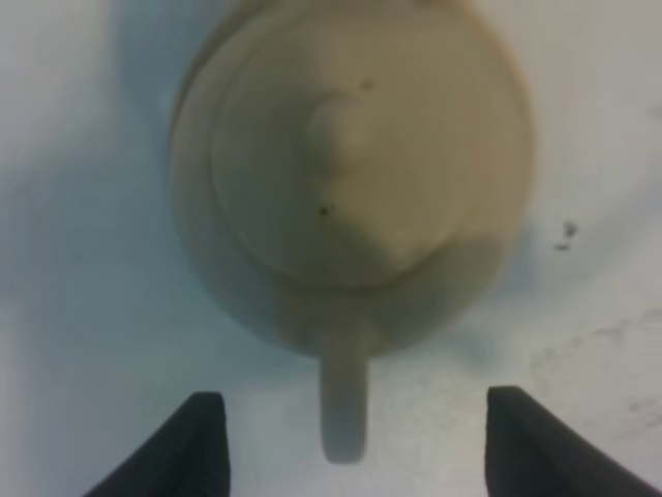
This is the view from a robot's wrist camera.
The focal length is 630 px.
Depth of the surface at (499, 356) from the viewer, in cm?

20 cm

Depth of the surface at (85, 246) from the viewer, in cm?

20 cm

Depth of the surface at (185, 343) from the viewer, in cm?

20 cm

